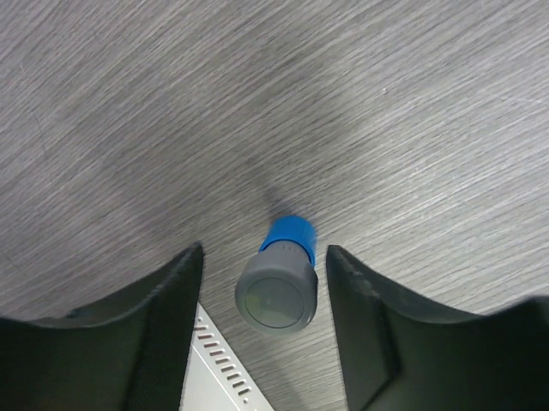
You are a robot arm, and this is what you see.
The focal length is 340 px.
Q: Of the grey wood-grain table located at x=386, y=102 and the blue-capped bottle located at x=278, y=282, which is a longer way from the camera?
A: The grey wood-grain table is further away.
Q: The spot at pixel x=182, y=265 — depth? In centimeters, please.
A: I'd say 11.2cm.
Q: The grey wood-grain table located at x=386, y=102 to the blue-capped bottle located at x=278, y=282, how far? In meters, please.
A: Around 0.101m, point to point.
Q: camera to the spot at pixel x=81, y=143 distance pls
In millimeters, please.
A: Its depth is about 195mm.
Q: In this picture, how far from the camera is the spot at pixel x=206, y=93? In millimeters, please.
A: Close to 175mm.
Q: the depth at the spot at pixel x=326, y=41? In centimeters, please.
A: Depth: 15.7cm.
